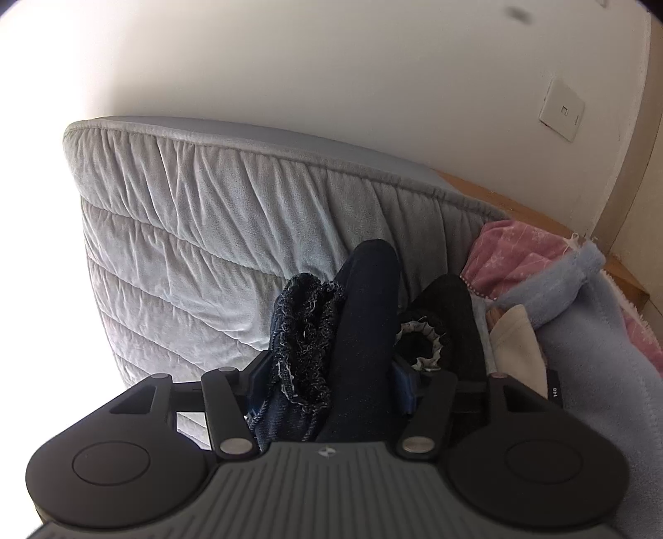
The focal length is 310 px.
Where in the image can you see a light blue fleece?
[600, 373]

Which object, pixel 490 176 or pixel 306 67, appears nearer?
pixel 306 67

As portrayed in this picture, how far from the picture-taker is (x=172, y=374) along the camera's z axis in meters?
0.571

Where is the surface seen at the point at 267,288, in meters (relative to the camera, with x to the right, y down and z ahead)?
(-0.069, 0.008, 0.349)

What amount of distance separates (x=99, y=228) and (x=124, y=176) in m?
0.124

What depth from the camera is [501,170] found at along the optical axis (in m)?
0.389

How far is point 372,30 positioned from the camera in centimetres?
29.9

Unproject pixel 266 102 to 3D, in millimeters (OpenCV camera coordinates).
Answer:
(-84, -247, 370)

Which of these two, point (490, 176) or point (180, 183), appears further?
point (490, 176)

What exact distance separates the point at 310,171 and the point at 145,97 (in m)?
0.341

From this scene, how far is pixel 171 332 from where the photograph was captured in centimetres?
48.4

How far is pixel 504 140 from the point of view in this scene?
0.363 metres

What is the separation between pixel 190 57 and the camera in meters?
0.326

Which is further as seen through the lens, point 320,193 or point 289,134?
point 289,134

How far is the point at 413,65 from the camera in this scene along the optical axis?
0.323 meters

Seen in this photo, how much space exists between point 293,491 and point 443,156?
0.444 meters

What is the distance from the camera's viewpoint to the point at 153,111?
0.375m
